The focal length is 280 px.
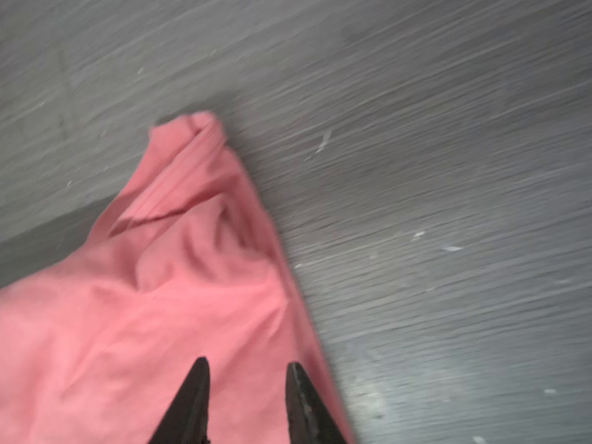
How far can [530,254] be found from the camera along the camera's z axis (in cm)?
16.7

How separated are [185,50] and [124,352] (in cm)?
18.9

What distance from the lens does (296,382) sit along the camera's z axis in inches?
3.25

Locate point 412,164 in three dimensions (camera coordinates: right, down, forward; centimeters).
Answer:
(6.3, -3.0, 16.9)

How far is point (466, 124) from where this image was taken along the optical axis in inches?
6.56

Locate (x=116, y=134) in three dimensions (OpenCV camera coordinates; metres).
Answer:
(-0.128, -0.058, 0.180)

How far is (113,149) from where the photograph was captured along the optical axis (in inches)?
7.12

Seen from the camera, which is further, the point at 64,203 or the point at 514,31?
the point at 64,203

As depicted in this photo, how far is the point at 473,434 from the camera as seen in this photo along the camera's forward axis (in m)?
0.173

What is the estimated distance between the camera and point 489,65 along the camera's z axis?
0.165 metres

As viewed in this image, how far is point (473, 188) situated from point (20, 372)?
29.2 centimetres

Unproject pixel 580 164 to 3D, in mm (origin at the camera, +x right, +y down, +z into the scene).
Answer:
(138, -27, 164)

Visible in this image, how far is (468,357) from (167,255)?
17.1 centimetres

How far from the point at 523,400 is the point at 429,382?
0.043m

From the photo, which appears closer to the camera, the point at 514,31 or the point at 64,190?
the point at 514,31

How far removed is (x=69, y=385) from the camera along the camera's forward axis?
0.166m

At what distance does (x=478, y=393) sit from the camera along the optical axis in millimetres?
172

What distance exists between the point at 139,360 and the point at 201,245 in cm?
8.6

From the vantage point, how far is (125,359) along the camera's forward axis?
16.6 centimetres

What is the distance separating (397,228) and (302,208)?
0.054 meters
